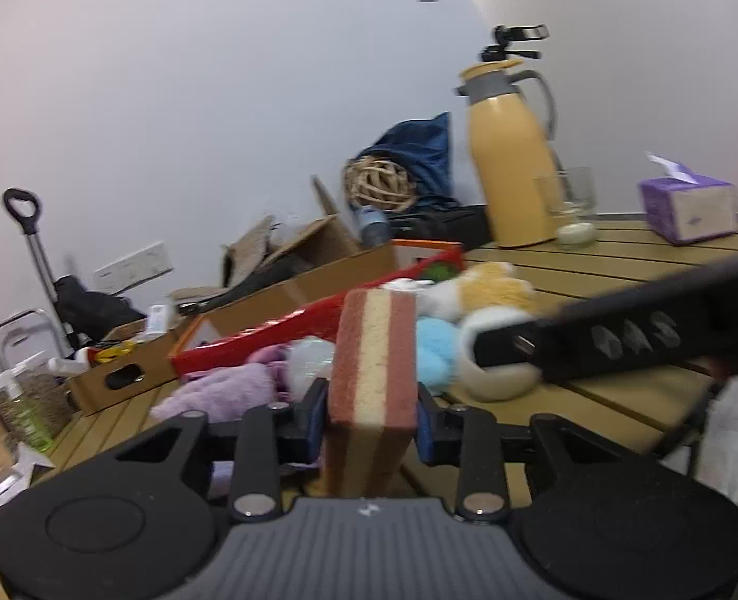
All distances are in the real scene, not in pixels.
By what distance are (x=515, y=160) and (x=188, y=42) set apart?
1.10 meters

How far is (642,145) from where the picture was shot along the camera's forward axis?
1285 mm

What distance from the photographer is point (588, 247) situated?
1.560 ft

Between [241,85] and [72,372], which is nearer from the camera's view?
[72,372]

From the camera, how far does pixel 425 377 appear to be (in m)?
0.28

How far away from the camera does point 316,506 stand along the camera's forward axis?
0.197 feet

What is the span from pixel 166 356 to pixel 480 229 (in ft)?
2.43

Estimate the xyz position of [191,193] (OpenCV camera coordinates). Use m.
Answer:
(-0.530, -0.315, 1.054)

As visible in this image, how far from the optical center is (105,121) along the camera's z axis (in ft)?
3.03

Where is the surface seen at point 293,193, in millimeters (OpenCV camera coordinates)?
(-229, -322, 1146)

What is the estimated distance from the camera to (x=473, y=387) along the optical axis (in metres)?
0.25

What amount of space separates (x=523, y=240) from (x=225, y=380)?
1.628ft

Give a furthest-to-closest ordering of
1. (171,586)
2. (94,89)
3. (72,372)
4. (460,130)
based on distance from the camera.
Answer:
(460,130)
(94,89)
(72,372)
(171,586)

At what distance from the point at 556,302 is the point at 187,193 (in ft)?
3.46

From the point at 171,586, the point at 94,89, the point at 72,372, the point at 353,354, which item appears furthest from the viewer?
the point at 94,89

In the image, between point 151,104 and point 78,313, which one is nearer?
point 78,313

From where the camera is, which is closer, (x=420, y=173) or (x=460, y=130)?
(x=420, y=173)

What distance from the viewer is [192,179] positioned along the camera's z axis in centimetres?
104.7

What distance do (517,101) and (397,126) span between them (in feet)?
1.91

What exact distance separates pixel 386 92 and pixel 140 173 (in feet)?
2.75

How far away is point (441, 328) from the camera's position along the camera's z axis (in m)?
0.32

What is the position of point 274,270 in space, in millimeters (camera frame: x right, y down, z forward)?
(-165, -51, 667)

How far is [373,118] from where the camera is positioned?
3.899 feet
